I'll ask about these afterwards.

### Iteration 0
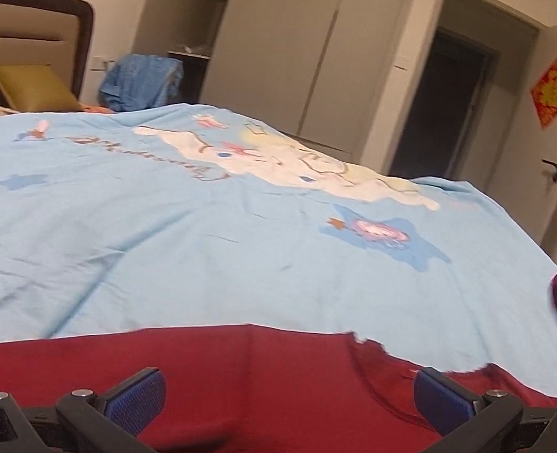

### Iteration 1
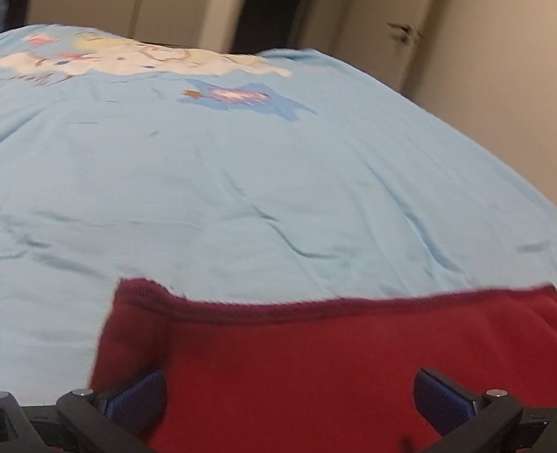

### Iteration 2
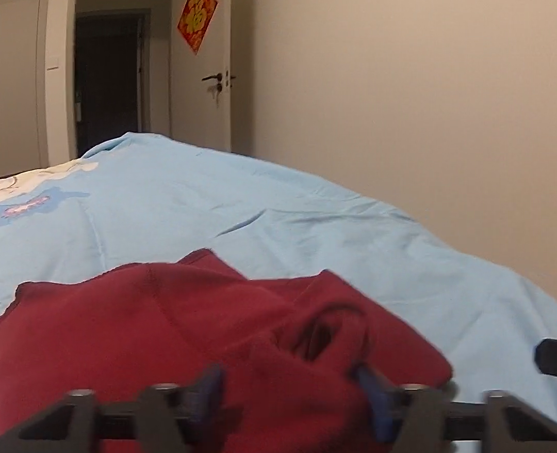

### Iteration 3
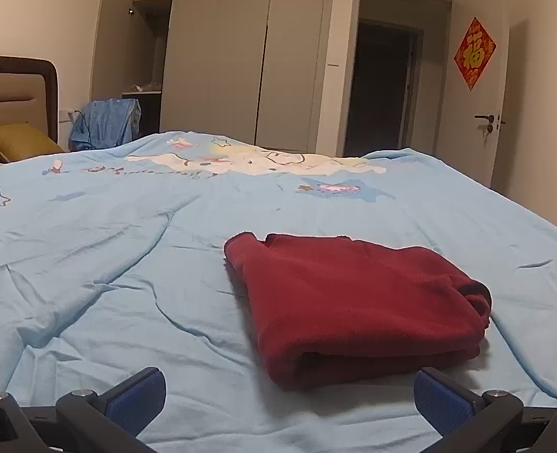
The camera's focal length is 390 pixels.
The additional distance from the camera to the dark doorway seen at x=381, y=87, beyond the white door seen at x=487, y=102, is 218.5 centimetres.
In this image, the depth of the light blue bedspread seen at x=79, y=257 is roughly 43.3 centimetres.
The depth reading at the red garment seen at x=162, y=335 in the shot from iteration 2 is 20.7 centimetres.
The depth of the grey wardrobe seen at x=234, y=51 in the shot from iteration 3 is 291.5 centimetres.
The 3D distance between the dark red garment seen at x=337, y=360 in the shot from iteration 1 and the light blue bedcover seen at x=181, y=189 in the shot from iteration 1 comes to 21.5 centimetres.
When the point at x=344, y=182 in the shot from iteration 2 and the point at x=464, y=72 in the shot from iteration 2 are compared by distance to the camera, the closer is the point at x=464, y=72 in the shot from iteration 2.
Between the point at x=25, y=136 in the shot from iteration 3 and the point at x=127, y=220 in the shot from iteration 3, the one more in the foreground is the point at x=127, y=220 in the shot from iteration 3.
